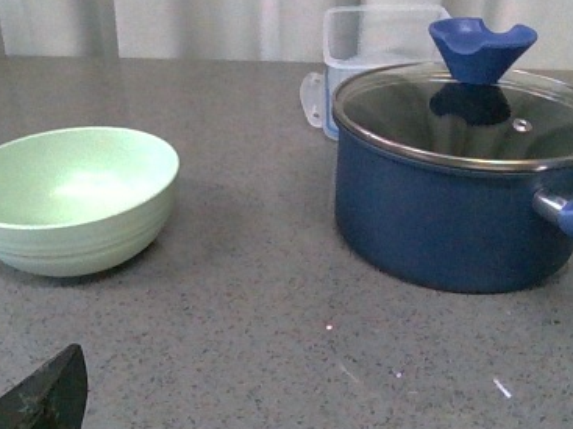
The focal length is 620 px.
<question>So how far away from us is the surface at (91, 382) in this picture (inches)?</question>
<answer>12.2 in</answer>
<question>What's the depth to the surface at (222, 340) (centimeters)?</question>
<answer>33.7 cm</answer>
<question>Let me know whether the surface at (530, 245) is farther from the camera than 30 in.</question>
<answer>no</answer>
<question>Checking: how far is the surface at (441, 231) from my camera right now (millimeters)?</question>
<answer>352 mm</answer>
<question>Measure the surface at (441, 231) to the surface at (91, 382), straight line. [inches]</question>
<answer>8.0 in</answer>
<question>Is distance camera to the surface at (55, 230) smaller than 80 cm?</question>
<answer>yes</answer>
